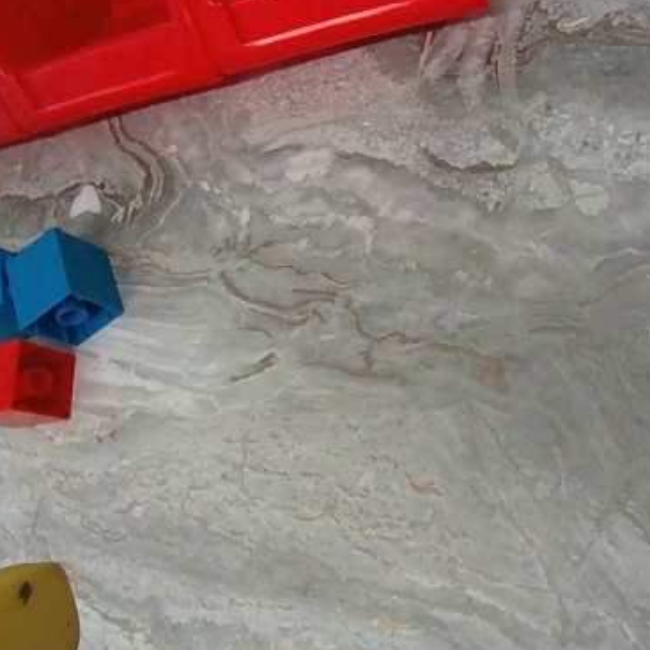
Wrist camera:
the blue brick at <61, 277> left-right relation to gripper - left
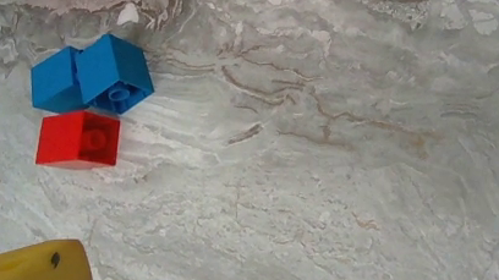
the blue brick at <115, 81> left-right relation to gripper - left
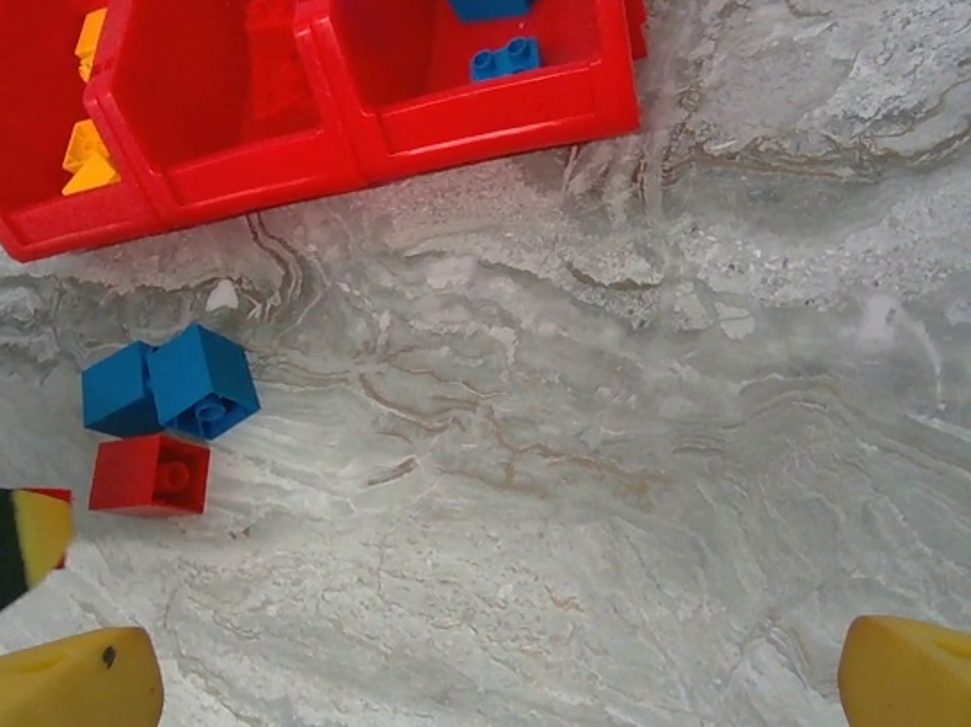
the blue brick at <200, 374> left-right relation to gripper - left
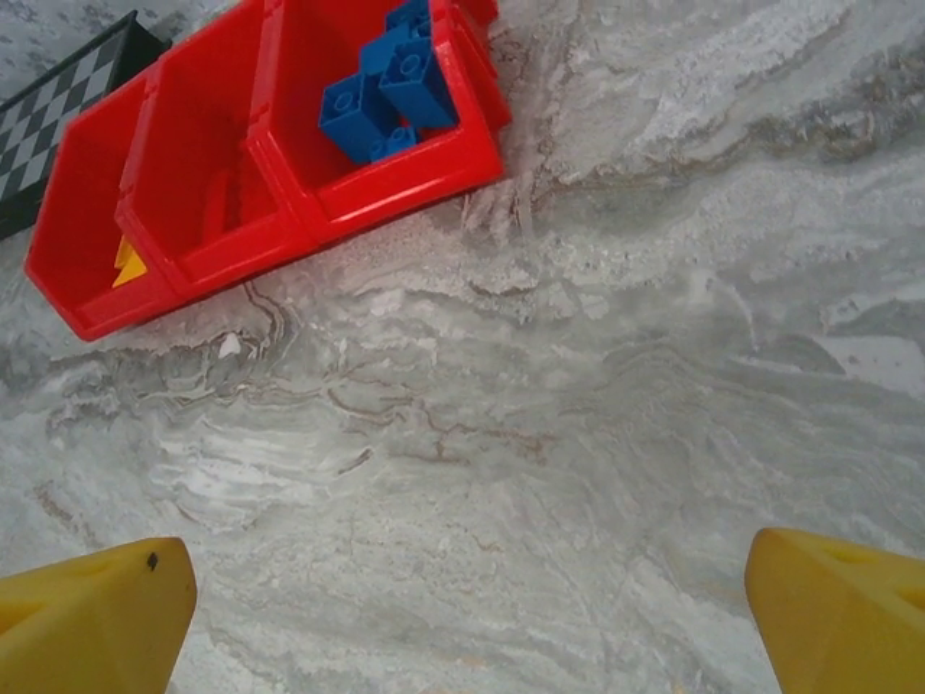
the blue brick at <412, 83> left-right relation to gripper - left
